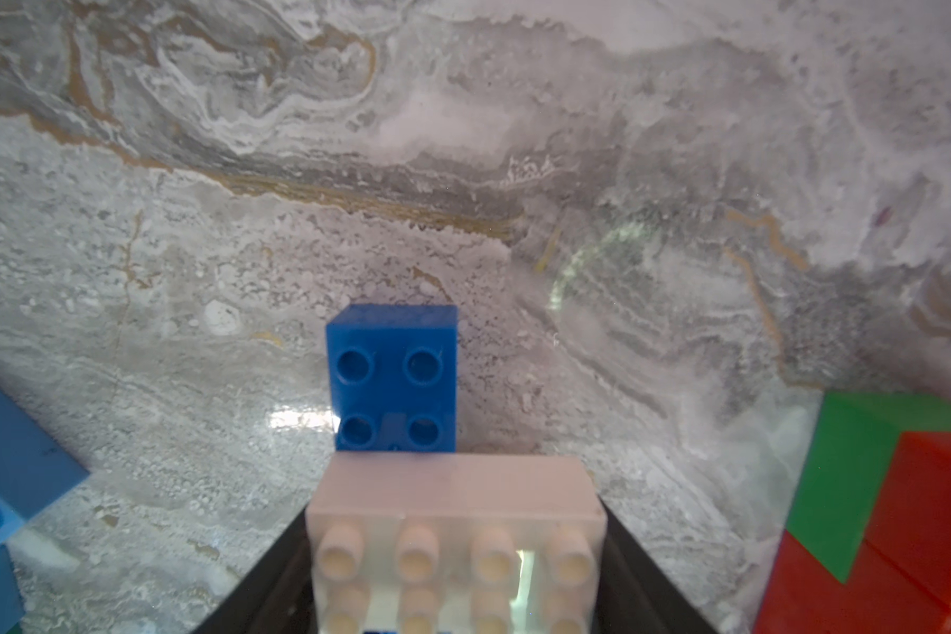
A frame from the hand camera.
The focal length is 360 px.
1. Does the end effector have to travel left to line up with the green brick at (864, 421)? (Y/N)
N
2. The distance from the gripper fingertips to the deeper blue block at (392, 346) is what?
0.05m
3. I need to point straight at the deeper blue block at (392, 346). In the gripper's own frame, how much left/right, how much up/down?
left 0.01m / up 0.04m
